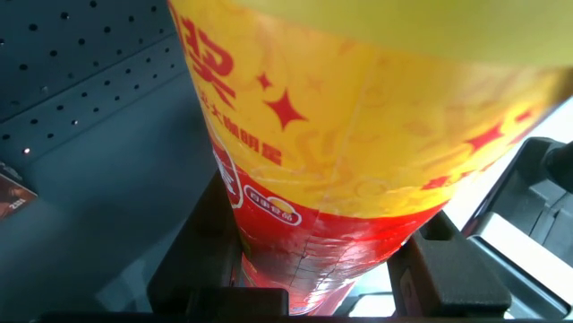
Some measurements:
The z-distance from the camera to the spot at pixel <166, 100> is 35 centimeters.
Going straight from the spot at pixel <536, 144> to the spot at pixel <18, 144> covers 68 centimeters.
From the lens, the spot at pixel <536, 144> is about 47 centimeters away.
The spot at pixel <18, 144> appears at a camera distance of 28 centimeters.
The depth at the spot at pixel <91, 269> is 25 centimeters.
